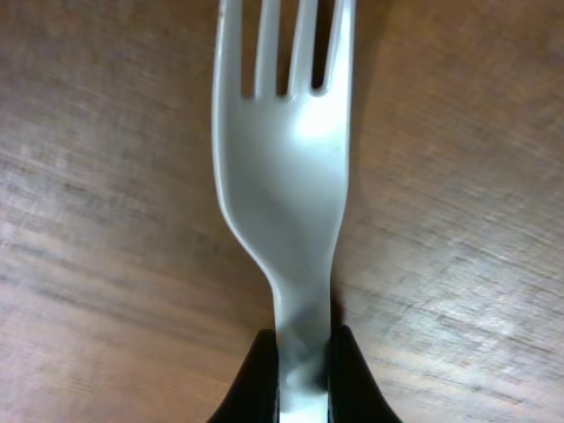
Q: How far back from the lens is the point at (310, 178)?
A. 3.5 cm B. 7.6 cm C. 16.5 cm
A: B. 7.6 cm
Q: Need depth of the point at (2, 277) from the camera.
A. 9.8 cm B. 40.6 cm C. 82.7 cm D. 19.9 cm
A: A. 9.8 cm
Q: which of the point at (229, 205) and the point at (522, 404) does the camera see from farther away
A. the point at (229, 205) B. the point at (522, 404)
A: B. the point at (522, 404)
Q: Tell me the distance from the camera to the point at (27, 396).
A. 22.2 cm B. 40.6 cm C. 12.1 cm D. 74.3 cm
A: C. 12.1 cm
Q: Could you work out the distance between the point at (2, 277) and the point at (522, 404)?
A. 6.9 cm B. 14.4 cm C. 1.6 cm D. 3.3 cm
A: B. 14.4 cm
